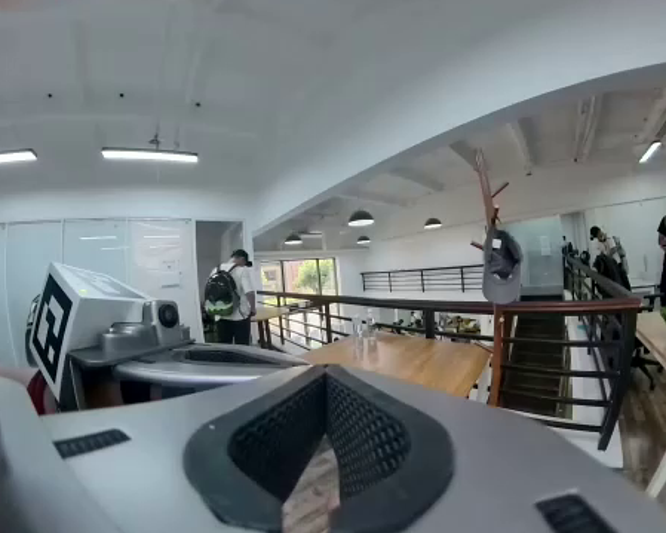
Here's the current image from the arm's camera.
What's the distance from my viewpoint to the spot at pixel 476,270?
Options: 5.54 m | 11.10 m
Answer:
5.54 m
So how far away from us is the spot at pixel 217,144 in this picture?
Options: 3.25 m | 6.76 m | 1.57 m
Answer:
3.25 m
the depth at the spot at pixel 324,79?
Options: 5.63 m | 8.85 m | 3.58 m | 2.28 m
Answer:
2.28 m
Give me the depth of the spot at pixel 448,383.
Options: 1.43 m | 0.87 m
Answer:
0.87 m
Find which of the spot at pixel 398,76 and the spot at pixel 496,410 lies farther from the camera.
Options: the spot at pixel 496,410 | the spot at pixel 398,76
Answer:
the spot at pixel 398,76
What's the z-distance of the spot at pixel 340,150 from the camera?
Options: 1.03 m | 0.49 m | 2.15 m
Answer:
2.15 m
